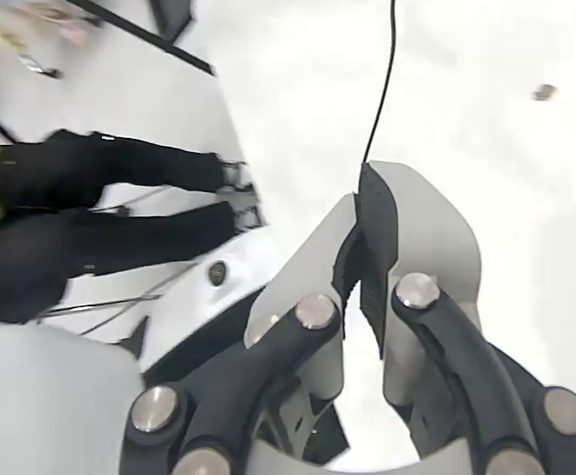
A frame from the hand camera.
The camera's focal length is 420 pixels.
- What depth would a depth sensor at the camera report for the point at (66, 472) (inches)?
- approximately 17.5 inches
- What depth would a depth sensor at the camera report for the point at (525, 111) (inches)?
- approximately 9.6 inches
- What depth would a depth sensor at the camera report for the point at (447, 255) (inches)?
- approximately 3.5 inches
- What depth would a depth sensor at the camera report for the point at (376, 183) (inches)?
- approximately 4.1 inches
